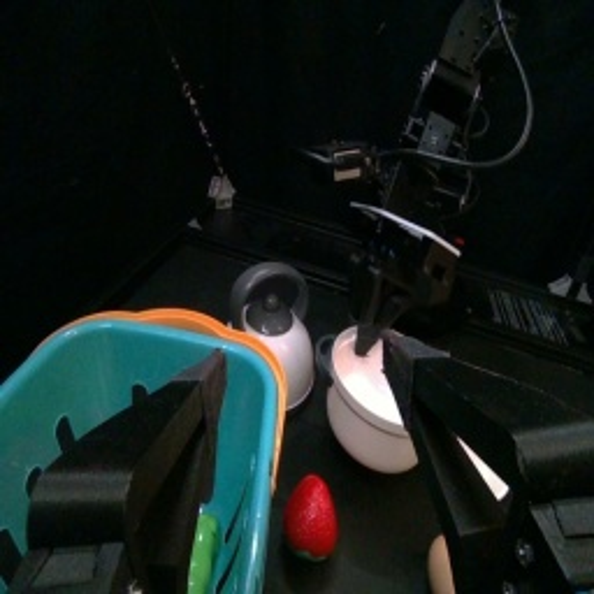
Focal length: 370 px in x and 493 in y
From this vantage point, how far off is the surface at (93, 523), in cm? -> The depth is 6.8 cm.
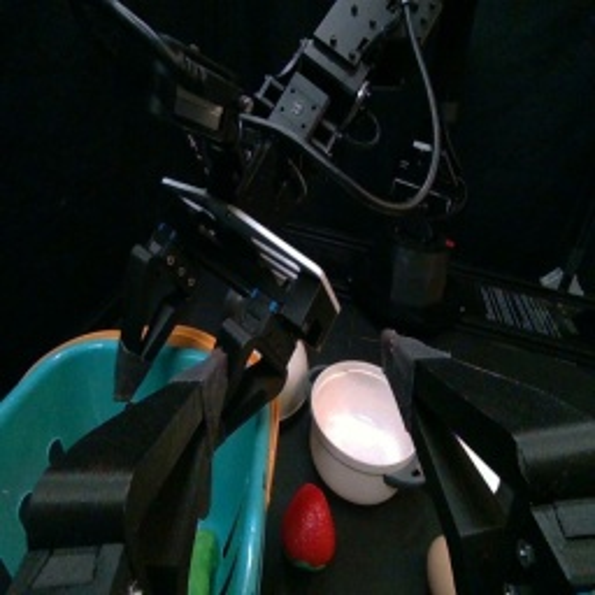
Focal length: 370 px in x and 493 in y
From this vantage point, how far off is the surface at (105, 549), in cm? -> The depth is 6.9 cm.
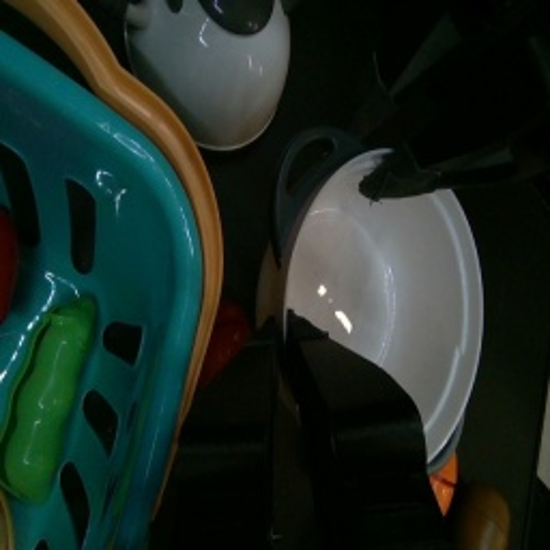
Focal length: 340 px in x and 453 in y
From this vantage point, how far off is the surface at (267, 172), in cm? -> The depth is 27.9 cm.
